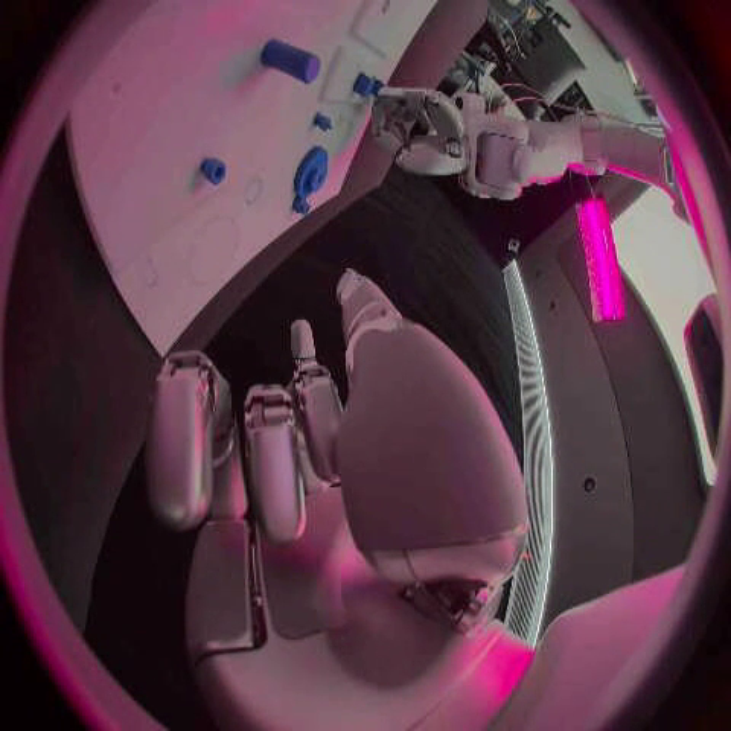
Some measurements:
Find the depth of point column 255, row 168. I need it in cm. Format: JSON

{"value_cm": 14.5}

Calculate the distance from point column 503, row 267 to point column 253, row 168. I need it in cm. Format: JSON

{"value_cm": 306.7}

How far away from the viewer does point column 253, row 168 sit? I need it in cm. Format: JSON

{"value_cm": 14.4}

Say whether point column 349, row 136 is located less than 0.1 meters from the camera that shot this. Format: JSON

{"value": false}

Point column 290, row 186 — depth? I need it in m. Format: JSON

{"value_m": 0.219}

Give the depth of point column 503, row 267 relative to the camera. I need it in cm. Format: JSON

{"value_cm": 224.8}

